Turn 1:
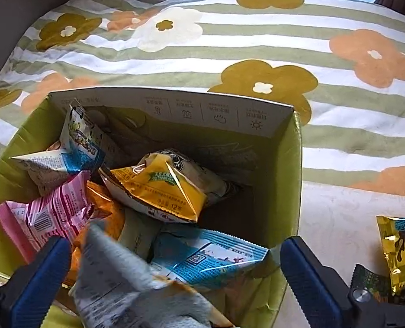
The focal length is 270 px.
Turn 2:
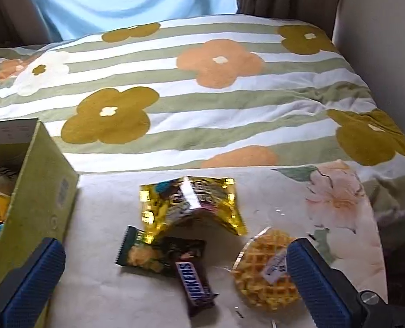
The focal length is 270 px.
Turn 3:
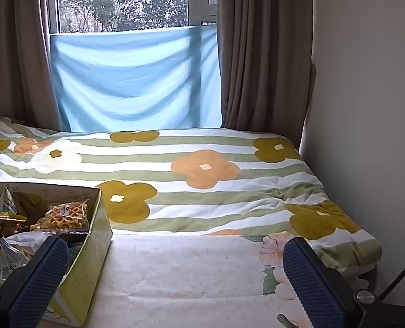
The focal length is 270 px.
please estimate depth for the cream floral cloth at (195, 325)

0.385 m

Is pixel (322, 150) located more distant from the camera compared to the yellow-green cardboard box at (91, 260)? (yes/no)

yes

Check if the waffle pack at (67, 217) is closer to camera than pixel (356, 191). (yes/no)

yes

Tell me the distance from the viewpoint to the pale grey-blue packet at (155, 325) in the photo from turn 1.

0.129 m

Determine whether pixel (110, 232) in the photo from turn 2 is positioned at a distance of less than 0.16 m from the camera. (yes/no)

no

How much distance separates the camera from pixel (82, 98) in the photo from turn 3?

1.584 m

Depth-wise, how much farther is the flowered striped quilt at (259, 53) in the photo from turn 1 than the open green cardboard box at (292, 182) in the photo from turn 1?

0.546 m

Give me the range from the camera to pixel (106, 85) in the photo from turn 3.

1.571 m

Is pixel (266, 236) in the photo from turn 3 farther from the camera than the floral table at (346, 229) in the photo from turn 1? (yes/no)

yes

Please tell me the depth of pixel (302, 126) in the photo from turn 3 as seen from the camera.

1.600 m

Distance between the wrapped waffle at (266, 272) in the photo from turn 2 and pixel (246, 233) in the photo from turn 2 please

0.065 m

